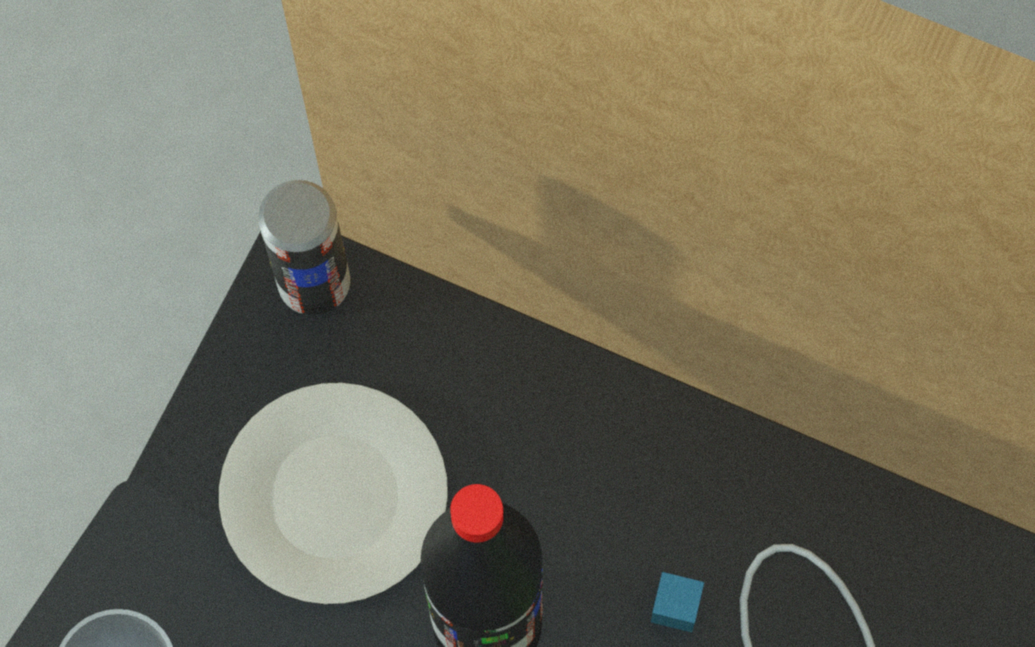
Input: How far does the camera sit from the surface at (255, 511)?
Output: 1.66 m.
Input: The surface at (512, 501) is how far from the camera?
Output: 1.67 m.
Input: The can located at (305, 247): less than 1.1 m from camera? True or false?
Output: False.
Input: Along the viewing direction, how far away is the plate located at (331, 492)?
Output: 1.67 m.
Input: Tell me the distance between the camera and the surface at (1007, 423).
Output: 1.71 m.
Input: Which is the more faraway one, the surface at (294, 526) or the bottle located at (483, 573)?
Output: The surface at (294, 526).
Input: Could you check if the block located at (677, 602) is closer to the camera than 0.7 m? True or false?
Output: False.
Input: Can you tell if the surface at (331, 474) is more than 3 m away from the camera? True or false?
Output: False.
